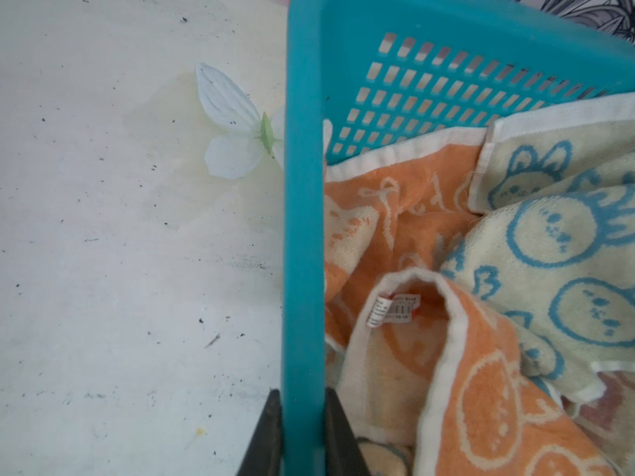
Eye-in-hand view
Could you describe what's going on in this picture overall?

A teal plastic basket with perforated sides sits on a white, speckled surface and holds crumpled orange and cream-and-blue patterned cloths. Dark gripper fingers reach in from the bottom edge, on either side of the basket's rim. A pale, butterfly-like decoration is visible on the surface to the left of the basket.

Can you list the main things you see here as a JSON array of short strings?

["teal plastic basket", "orange patterned towel", "cream and blue patterned towel", "white fabric tag", "white speckled surface", "butterfly-like decoration", "dark gripper fingers"]

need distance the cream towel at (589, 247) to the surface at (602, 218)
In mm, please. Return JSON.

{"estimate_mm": 15}

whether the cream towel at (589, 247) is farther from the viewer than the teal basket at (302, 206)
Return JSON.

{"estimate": true}

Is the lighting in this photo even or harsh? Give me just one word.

Even

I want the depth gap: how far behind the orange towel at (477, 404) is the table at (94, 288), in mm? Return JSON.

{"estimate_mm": 40}

